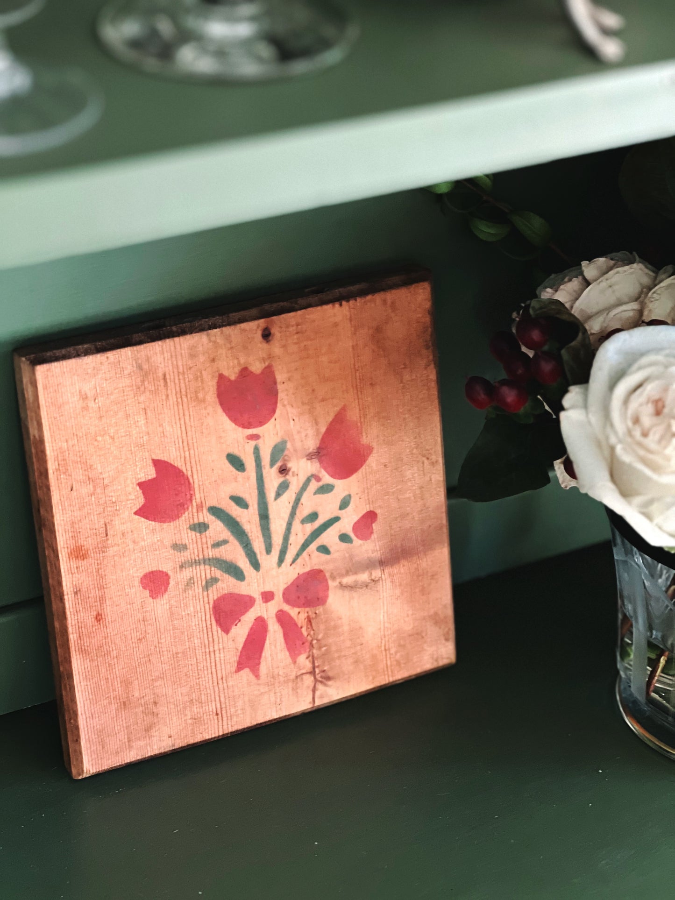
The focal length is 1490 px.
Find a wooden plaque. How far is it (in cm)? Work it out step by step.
Position in the image: (238, 515)
Edges: (69, 767), (415, 270)
Size in pixels = √((415 − 69)² + (767 − 270)²) = 606 px
Real size ≈ 26.7 cm
Distance = focal length × real size ÷ size in pixels = 1490 × 26.7 ÷ 606 = 65.6 cm
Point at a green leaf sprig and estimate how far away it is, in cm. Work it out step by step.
Position in the image: (497, 218)
Edges: (439, 182), (569, 263)
Size in pixels = √((569 − 439)² + (263 − 182)²) = 153 px
Real size ≈ 6.8 cm
Distance = focal length × real size ÷ size in pixels = 1490 × 6.8 ÷ 153 = 66.2 cm
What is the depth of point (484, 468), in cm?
64.7
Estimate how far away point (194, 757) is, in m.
0.68
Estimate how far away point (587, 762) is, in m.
0.68
